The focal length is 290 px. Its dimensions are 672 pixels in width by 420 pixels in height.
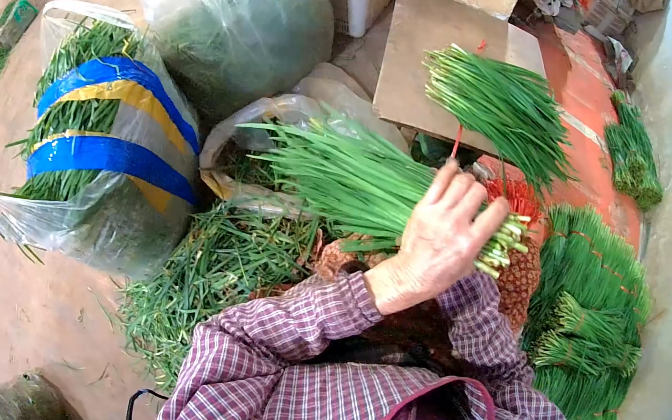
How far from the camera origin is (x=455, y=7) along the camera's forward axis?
600mm

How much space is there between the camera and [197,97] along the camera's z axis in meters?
0.690

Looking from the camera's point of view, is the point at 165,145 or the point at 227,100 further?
the point at 227,100

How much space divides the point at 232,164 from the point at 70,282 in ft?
2.693

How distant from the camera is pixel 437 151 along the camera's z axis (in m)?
0.589

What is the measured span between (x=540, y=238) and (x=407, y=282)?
0.859 metres

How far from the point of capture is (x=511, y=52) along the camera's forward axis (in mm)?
561

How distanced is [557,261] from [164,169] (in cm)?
113.7

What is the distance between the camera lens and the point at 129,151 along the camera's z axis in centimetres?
42.0

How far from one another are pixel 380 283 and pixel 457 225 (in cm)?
9.5

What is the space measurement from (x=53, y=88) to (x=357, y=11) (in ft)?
3.200

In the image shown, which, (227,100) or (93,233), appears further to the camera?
(227,100)

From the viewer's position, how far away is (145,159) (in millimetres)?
467

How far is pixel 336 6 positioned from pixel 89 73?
2.890ft

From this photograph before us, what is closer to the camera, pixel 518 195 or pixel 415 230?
pixel 415 230

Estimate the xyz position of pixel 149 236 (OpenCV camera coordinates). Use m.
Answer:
(-0.402, 0.066, 0.546)

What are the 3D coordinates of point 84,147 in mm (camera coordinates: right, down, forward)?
(-420, -97, 351)

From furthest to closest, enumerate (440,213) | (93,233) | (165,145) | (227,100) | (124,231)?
(227,100) > (165,145) > (124,231) > (93,233) > (440,213)

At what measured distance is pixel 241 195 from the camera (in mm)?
726

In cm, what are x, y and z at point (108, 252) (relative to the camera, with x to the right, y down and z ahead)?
(-46.3, 10.2, 46.8)

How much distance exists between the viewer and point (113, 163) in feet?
1.276

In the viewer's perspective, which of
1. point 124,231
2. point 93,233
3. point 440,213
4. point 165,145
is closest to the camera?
point 440,213

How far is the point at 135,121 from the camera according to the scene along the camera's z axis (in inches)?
16.59
